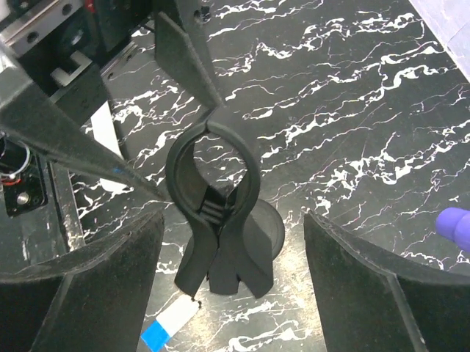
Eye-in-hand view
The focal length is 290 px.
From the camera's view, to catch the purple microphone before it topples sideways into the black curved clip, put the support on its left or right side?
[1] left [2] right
1
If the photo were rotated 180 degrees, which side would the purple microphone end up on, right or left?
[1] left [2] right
1
